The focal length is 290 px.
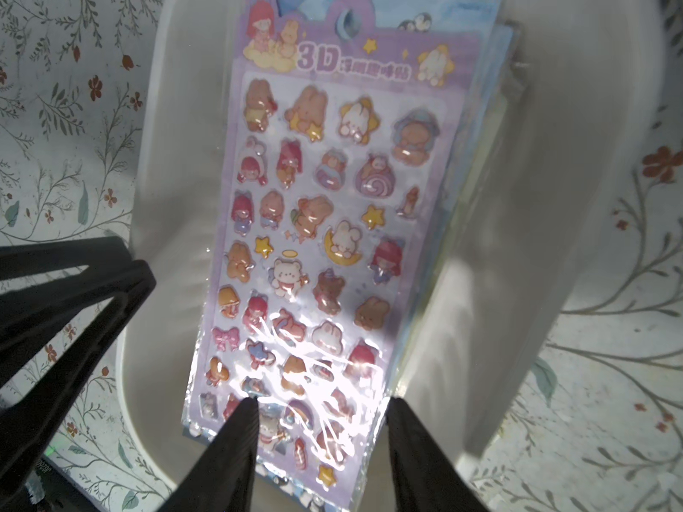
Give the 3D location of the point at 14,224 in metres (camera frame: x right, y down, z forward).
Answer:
(-0.327, -0.029, 0.266)

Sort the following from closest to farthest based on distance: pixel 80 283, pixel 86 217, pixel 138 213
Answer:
pixel 80 283, pixel 138 213, pixel 86 217

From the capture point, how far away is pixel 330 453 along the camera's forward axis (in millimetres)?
135

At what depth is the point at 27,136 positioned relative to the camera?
242 mm

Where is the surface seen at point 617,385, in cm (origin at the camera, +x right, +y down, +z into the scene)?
(12.6, 5.5, 14.0)

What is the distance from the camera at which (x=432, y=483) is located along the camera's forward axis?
2.54 inches

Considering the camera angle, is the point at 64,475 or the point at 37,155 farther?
the point at 64,475

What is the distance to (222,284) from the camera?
0.14 meters

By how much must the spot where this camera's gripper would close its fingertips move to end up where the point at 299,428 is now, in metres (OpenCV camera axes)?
(-0.016, 0.028, 0.043)

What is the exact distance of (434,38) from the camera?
0.10 m

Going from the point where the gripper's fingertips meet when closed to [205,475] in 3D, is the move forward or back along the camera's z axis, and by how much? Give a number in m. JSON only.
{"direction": "back", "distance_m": 0.038}

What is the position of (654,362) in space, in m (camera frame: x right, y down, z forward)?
(0.136, 0.043, 0.135)

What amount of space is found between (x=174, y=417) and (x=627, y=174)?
24.8cm

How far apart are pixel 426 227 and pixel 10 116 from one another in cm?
38.2

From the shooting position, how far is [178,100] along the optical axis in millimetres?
122

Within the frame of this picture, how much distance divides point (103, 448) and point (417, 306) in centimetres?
34.0

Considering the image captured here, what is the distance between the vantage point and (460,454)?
0.391 feet

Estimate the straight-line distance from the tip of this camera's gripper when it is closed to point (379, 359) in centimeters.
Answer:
3.5

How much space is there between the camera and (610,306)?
136 mm

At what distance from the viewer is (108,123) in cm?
21.1

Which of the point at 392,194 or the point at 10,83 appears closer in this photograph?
the point at 392,194

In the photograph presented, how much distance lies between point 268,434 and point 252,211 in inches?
3.35

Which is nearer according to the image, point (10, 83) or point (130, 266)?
point (130, 266)

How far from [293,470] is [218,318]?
7.9 centimetres

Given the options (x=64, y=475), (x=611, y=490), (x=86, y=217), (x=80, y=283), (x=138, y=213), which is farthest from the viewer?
(x=64, y=475)

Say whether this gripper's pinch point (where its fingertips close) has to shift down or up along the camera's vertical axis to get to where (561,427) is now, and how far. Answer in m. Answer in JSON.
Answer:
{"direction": "down", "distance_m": 0.029}

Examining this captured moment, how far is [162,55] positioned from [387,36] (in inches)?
3.50
